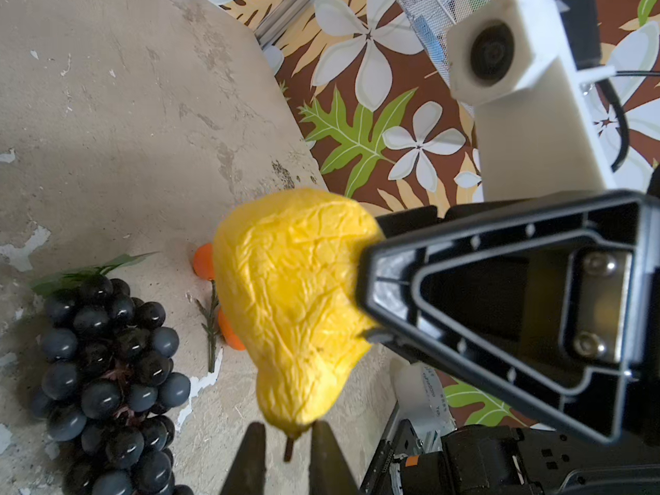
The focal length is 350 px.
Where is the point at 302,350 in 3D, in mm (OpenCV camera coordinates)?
(-7, 24, 86)

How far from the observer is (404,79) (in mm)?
685

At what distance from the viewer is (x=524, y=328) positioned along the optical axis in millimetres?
115

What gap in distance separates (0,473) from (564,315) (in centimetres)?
24.7

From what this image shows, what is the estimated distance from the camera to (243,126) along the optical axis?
507 millimetres

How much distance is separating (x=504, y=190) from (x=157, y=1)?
20.12 inches

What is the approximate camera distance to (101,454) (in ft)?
0.55

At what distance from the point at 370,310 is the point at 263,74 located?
2.219 feet

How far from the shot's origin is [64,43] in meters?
0.29

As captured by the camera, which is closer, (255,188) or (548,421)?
(548,421)

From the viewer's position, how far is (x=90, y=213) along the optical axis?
0.24 m

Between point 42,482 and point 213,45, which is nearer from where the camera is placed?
point 42,482

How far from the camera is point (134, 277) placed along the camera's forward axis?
25.6 centimetres

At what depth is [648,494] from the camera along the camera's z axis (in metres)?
0.34

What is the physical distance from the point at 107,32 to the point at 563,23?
1.314 feet

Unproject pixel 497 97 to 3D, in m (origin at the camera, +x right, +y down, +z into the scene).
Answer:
(0.064, -0.055, 0.145)

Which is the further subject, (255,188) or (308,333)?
(255,188)

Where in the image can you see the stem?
(288, 450)
